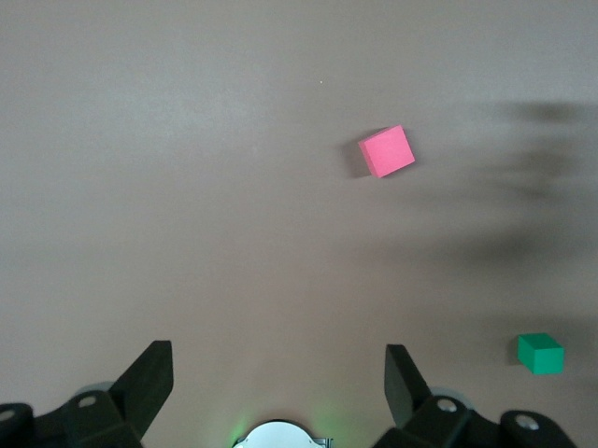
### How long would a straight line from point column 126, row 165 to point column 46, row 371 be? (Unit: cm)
44.6 cm.

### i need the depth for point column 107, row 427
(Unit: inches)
3.5 in.

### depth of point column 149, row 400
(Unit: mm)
129 mm.

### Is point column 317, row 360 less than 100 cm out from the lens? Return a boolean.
True

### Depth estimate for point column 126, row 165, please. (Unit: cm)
60.8 cm.

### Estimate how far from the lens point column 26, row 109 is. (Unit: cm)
59.0 cm.

